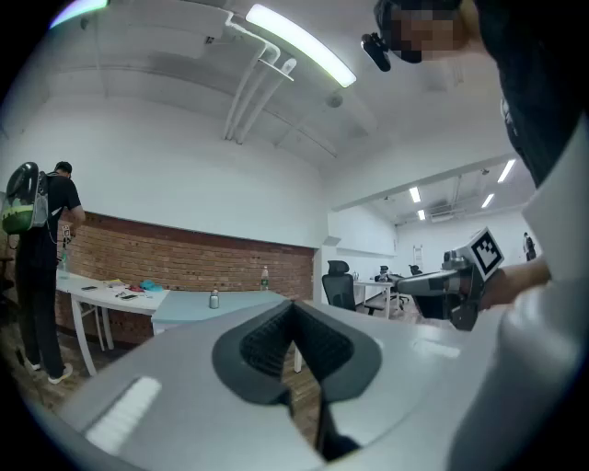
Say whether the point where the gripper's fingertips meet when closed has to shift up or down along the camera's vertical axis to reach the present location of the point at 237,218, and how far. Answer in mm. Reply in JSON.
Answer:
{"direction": "up", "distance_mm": 262}

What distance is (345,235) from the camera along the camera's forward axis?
2821 millimetres

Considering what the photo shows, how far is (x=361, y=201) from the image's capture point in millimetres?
2007

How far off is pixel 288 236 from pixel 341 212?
1527 millimetres

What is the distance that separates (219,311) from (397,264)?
688.0cm

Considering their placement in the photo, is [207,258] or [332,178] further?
[332,178]

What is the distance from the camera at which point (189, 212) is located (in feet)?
4.061

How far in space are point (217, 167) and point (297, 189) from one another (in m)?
1.239

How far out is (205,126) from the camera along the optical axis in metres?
1.382

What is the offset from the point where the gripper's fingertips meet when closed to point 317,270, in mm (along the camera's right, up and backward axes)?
(404, -533, -2176)

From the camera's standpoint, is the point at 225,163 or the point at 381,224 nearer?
the point at 225,163

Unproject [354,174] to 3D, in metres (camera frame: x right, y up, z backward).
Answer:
(0.988, 0.987, -1.999)

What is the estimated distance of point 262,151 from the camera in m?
1.895

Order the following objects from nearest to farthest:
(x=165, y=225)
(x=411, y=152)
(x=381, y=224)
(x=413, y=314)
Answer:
(x=165, y=225) < (x=411, y=152) < (x=413, y=314) < (x=381, y=224)

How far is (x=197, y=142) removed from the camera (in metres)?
1.318

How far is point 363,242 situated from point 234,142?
344.7cm

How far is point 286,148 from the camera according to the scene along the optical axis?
2.158m

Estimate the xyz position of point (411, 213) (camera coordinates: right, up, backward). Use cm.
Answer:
(464.9, 87.5, -442.4)

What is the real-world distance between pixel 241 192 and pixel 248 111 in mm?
1078

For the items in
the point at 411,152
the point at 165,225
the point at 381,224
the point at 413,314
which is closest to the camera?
the point at 165,225

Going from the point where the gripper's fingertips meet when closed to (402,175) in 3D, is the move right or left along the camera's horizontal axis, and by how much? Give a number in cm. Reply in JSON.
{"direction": "right", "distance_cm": 137.4}

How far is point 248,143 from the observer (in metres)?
1.769

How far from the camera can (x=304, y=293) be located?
2.162 metres

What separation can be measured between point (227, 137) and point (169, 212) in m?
1.227

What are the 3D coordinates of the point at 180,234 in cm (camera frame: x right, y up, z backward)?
(-119.9, 2.3, -126.1)

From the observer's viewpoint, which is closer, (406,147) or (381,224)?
(406,147)

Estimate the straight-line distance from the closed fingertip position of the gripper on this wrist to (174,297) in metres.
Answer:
1.423
